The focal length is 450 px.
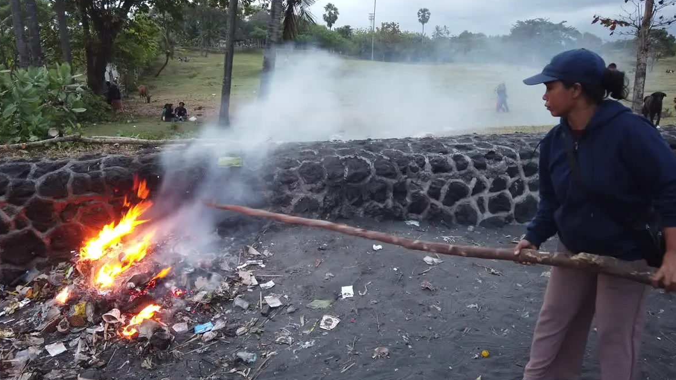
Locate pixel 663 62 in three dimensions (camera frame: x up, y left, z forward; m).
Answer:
(7.56, -19.24, 26.53)

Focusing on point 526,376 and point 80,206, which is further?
point 80,206

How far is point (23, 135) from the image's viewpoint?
896 centimetres

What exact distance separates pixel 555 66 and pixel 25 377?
4.04 metres

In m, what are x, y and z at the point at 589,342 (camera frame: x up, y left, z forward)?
(-1.18, -1.94, 3.48)

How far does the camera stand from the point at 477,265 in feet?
15.2

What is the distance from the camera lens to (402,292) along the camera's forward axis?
13.5ft

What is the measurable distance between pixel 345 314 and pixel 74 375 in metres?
2.09

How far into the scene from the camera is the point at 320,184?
532 centimetres

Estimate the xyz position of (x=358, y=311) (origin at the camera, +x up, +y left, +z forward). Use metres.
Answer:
(-1.04, -0.17, 3.87)

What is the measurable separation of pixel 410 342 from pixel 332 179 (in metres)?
2.35

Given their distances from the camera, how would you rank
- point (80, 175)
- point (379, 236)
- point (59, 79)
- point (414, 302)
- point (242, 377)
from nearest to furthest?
1. point (379, 236)
2. point (242, 377)
3. point (414, 302)
4. point (80, 175)
5. point (59, 79)

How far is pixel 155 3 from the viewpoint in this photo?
18364 millimetres

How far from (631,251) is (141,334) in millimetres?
3360

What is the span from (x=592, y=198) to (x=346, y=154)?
3593mm

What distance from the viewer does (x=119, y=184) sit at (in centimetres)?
485

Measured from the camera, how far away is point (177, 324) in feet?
12.3

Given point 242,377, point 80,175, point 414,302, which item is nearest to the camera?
point 242,377

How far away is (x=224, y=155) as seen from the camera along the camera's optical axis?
5348 mm

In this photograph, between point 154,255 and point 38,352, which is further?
point 154,255

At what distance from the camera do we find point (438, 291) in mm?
4142

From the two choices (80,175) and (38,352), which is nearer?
(38,352)

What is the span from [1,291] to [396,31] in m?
47.6
